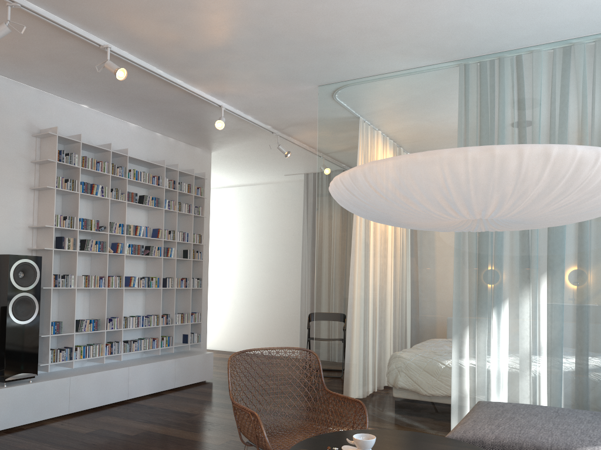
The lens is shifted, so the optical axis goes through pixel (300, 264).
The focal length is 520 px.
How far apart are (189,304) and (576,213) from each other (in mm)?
4476

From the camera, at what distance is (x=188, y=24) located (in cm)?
332

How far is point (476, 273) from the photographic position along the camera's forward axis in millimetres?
3630

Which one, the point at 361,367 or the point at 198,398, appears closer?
the point at 361,367

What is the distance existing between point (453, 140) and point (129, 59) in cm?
242

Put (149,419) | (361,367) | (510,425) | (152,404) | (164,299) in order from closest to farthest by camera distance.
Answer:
(510,425)
(361,367)
(149,419)
(152,404)
(164,299)

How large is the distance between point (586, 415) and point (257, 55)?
314cm

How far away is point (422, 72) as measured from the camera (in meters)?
3.88

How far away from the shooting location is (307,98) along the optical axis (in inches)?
180

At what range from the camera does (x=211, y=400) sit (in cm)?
502

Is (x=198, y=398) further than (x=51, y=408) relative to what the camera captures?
Yes

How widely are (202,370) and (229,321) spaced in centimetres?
281

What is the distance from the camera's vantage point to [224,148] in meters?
6.36

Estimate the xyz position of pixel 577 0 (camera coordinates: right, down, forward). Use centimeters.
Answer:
(158, -150, 296)

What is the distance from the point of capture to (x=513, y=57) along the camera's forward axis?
11.7ft

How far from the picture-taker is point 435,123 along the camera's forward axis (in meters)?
3.81

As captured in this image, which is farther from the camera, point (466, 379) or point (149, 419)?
point (149, 419)

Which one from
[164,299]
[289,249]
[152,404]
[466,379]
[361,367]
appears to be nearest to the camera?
[466,379]

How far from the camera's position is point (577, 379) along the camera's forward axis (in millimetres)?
3309

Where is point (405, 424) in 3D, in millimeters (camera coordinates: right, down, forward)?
(776, 1185, 3824)

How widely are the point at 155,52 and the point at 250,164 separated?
11.5 ft

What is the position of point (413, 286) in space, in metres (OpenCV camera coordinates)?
(0.84, 0.17, 3.84)

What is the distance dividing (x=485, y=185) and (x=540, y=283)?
5.94 feet
